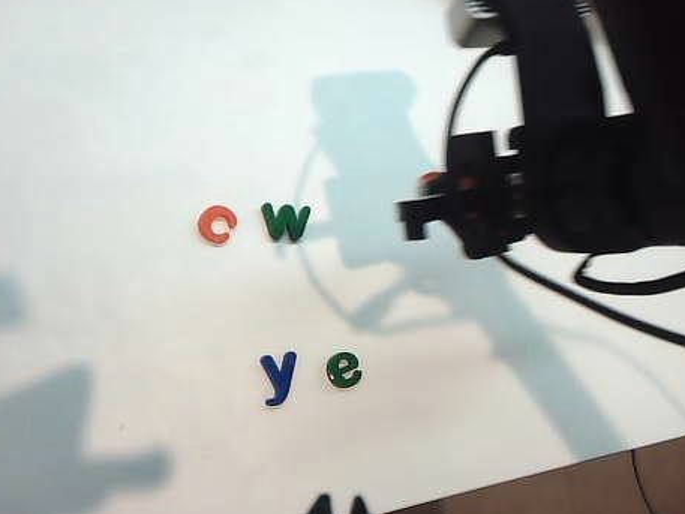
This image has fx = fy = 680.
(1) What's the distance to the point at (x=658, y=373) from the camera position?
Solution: Roughly 21.6 inches
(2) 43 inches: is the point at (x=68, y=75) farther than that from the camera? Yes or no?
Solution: No
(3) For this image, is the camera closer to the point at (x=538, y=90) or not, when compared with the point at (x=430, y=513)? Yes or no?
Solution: Yes
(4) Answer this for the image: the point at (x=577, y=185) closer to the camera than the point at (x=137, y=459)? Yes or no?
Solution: Yes
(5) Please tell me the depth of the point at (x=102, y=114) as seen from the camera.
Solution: Roughly 17.3 inches
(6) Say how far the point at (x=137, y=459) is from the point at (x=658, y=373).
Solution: Roughly 16.0 inches
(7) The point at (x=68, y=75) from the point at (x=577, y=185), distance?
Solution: Roughly 12.7 inches
